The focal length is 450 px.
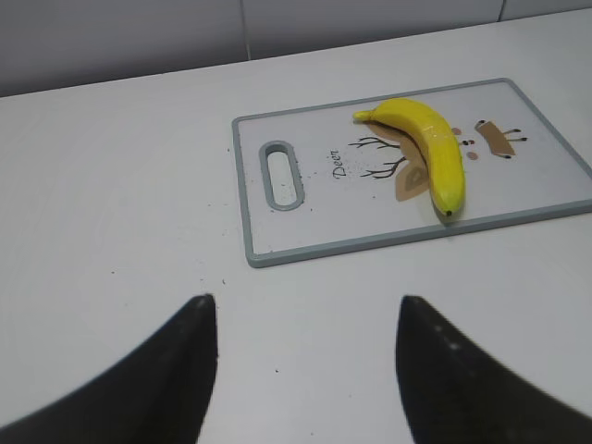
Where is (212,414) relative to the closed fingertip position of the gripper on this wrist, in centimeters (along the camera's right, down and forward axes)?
(-6.6, 12.0, 21.8)

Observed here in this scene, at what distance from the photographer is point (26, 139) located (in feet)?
1.85

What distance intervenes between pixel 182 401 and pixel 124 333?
326mm

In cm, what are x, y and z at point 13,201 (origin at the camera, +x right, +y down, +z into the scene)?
(-30.8, -0.8, 49.5)

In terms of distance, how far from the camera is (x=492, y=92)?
57.5cm

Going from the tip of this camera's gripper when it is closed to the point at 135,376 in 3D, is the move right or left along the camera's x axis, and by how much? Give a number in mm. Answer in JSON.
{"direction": "left", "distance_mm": 30}

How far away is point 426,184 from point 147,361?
1.390 feet

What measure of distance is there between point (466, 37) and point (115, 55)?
0.51m

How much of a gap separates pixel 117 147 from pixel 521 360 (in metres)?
0.47

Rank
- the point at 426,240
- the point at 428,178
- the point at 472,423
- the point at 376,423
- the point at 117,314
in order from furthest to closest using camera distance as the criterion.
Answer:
the point at 428,178
the point at 426,240
the point at 117,314
the point at 376,423
the point at 472,423

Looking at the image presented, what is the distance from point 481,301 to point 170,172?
346 millimetres

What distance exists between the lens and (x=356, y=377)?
0.35 meters

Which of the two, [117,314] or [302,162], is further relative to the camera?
[302,162]

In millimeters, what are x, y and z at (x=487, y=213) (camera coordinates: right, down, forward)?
(184, 5, 444)

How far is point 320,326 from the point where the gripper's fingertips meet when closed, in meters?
0.27

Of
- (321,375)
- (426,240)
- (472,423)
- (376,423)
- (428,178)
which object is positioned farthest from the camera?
(428,178)

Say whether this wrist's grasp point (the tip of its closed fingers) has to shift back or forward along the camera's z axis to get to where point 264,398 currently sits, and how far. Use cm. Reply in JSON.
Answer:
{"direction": "forward", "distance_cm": 22.4}

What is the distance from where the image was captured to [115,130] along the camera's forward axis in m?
0.57

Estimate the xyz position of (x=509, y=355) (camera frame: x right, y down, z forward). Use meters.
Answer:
(0.164, 0.115, 0.357)

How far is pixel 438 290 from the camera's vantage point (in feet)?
1.30

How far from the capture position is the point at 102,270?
429 millimetres

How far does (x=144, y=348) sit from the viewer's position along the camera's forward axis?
9.0 cm

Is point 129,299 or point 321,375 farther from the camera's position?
point 129,299

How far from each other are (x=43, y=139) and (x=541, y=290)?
57.2cm

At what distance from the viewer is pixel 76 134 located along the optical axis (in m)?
0.57

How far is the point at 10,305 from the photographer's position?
408 millimetres

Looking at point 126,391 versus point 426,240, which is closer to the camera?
point 126,391
